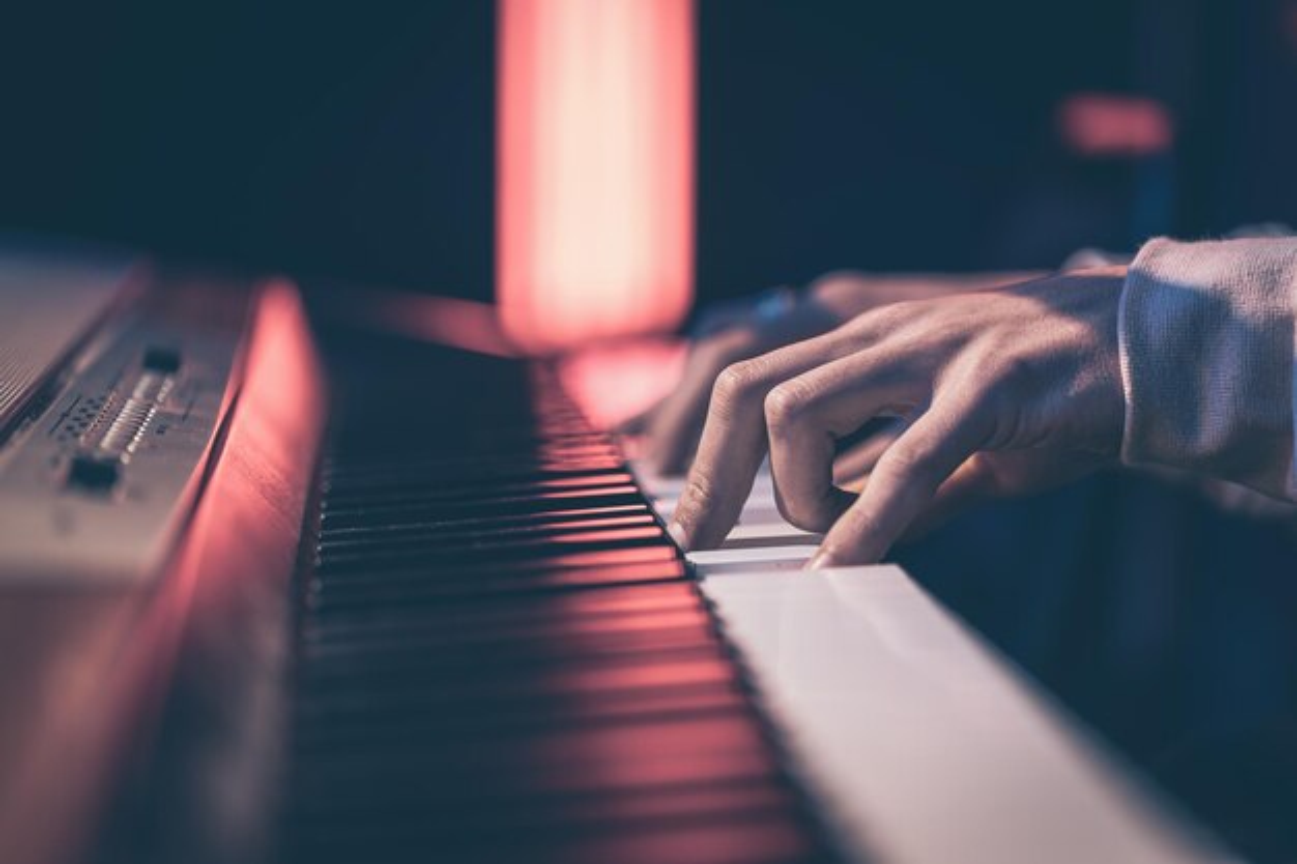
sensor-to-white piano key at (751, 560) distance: 21.7 in
